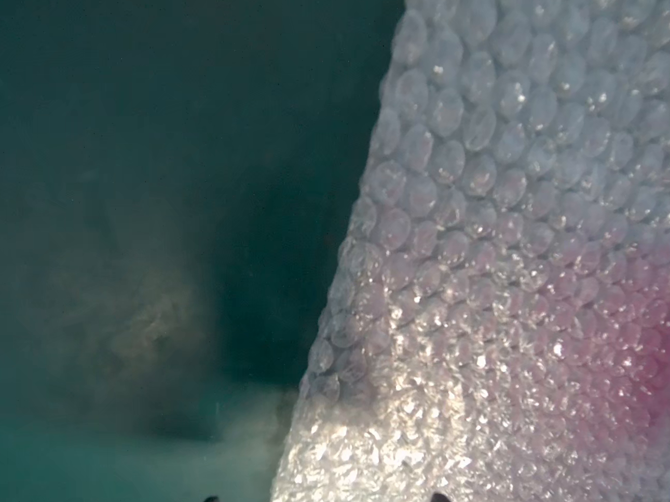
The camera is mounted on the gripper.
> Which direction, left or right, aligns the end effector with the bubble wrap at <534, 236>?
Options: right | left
right
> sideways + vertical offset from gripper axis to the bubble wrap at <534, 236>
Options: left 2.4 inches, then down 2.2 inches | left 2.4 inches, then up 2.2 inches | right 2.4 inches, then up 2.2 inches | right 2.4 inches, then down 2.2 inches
right 2.4 inches, then up 2.2 inches
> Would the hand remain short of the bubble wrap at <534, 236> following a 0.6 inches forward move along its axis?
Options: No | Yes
Yes
